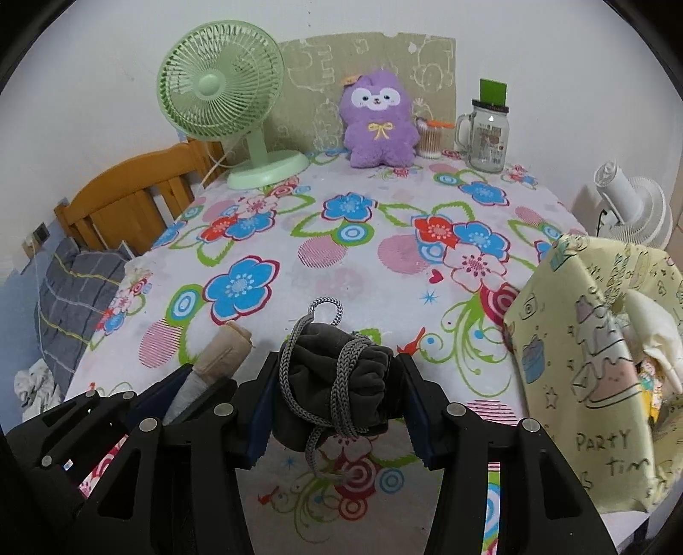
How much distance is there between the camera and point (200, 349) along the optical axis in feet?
0.678

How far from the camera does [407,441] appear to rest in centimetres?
14.3

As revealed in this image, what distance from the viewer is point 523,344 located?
0.147m

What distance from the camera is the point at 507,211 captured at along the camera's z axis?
1.006 feet

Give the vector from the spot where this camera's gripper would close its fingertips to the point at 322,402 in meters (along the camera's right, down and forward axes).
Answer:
(-0.008, 0.005, -0.036)

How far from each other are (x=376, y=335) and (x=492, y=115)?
440mm

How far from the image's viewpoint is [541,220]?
290 mm

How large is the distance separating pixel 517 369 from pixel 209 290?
29.8 cm

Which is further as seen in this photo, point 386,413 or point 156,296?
point 156,296

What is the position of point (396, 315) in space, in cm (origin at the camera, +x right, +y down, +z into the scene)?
(4.6, 1.8, 21.2)

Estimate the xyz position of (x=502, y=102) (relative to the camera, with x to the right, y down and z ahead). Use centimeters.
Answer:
(28.8, -33.8, 30.6)

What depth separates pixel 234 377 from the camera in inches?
7.31

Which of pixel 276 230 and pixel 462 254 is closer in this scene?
pixel 462 254

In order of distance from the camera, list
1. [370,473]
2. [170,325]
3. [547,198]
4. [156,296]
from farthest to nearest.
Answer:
[547,198], [156,296], [170,325], [370,473]

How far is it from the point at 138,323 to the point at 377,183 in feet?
1.275

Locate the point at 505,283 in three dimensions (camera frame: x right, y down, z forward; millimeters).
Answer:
(161, -9, 219)

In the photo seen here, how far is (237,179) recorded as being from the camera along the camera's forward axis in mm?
444

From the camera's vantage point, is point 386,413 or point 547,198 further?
point 547,198

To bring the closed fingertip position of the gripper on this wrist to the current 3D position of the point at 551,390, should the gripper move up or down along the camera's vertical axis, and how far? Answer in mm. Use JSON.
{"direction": "down", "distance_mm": 20}

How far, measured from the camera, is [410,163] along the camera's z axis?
425mm

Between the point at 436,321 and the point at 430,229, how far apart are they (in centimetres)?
13.2

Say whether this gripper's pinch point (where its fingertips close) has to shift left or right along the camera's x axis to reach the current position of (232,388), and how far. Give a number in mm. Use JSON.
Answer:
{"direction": "left", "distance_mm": 58}

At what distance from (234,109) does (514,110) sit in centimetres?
59.5

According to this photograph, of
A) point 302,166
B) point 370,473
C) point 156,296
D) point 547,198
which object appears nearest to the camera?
point 370,473

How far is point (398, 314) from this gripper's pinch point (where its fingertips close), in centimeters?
9.7

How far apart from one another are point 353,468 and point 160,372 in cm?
18.4

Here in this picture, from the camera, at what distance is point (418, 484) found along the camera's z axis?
0.401 feet
